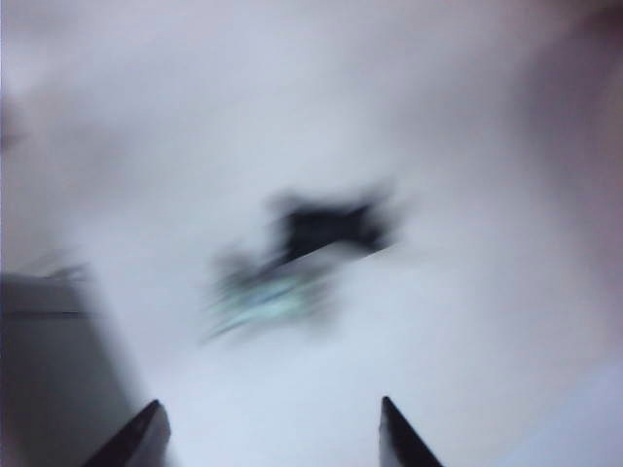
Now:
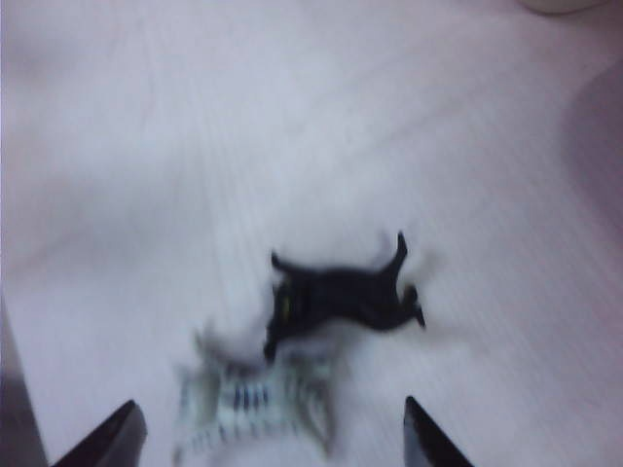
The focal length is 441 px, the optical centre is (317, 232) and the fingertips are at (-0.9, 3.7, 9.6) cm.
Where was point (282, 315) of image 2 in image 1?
[284, 240]
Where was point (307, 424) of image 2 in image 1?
[306, 316]
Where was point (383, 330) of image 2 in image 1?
[364, 251]
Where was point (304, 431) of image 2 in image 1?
[304, 320]
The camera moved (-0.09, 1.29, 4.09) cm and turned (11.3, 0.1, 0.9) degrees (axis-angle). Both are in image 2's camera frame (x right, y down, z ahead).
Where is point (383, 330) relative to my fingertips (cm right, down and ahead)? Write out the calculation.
Match in image 1: (364, 251)
Lens distortion: small
With the camera's turn undone = (364, 251) rotated by (-11.3, -0.1, -0.9) degrees = (366, 339)
Shift in x = 366 - 383 = -17 px
Pixels from centre = 366 - 317 = 49 px
Depth = (focal length * move right - pixels from centre * move ahead) / shift = (441 * (-0.09) - 49 * 4.09) / (-17) = (-39.69 - 200.41) / (-17) = -240.1 / (-17) = 14.1 cm
Right of the camera = (x - centre x) * depth / focal length = (383 - 317) * 14.1 / 441 = 2.1 cm
Down from the camera = (y - centre y) * depth / focal length = (330 - 232) * 14.1 / 441 = 3.1 cm
Offset = (right, down, depth) - fingertips = (2.1, 3.1, 14.1) - (-0.9, 3.7, 9.6) = (3.0, -0.6, 4.5) cm
Between the fingers? no
